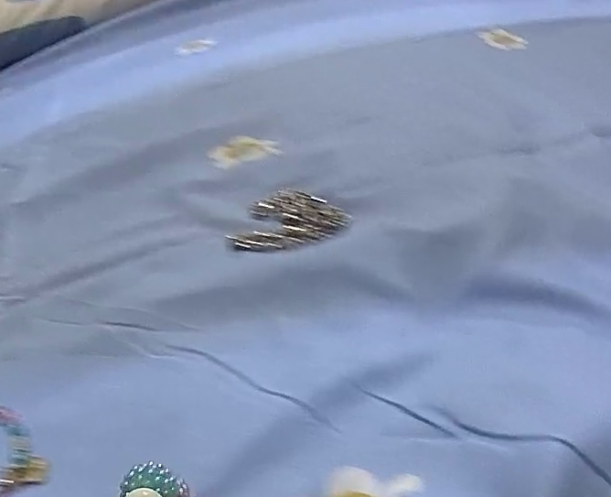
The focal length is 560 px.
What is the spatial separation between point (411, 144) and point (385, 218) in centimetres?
9.0

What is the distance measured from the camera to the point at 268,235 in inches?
12.59

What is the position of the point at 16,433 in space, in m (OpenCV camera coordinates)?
(-0.133, 0.082, 0.225)

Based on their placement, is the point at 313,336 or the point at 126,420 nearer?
the point at 126,420

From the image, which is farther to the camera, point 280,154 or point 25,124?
point 25,124

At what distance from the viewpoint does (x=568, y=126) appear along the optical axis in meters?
0.371

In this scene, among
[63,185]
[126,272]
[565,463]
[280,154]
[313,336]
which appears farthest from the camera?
[63,185]

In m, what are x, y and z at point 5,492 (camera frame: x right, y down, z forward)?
(-0.126, 0.100, 0.197)

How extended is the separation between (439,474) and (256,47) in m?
0.527

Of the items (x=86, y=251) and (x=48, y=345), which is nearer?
(x=48, y=345)

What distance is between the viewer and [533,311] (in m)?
0.234

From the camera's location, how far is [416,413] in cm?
19.8

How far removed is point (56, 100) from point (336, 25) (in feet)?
1.101

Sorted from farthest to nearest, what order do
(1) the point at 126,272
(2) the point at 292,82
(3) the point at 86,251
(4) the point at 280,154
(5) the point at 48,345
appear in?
(2) the point at 292,82, (4) the point at 280,154, (3) the point at 86,251, (1) the point at 126,272, (5) the point at 48,345

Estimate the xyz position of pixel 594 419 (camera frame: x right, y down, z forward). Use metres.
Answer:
(0.099, 0.048, 0.166)

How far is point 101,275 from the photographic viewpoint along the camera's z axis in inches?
12.50

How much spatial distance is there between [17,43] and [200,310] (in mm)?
763

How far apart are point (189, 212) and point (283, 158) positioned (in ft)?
0.256

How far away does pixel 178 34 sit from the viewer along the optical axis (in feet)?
2.347

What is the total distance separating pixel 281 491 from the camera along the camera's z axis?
0.181 metres

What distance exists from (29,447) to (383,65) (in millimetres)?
428

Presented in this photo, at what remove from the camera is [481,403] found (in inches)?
7.70

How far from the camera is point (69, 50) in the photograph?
2.596 ft
